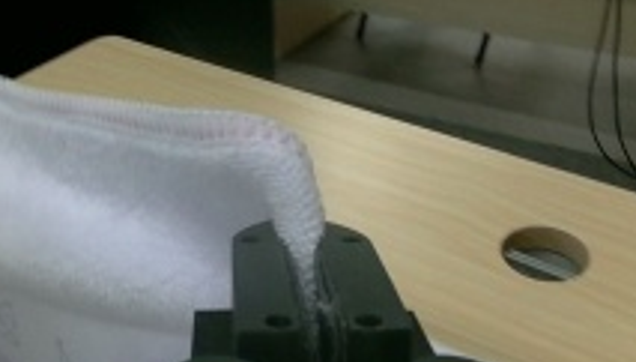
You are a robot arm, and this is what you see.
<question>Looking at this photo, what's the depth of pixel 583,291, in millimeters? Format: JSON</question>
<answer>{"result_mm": 379}</answer>
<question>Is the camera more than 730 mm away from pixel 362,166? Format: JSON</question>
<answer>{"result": false}</answer>
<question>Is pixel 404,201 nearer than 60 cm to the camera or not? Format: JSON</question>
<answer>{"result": true}</answer>
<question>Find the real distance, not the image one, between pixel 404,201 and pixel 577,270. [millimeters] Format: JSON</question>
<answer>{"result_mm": 115}</answer>
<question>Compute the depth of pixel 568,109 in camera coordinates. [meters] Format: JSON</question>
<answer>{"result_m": 1.778}</answer>
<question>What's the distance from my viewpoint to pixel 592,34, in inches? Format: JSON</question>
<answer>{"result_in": 59.6}</answer>
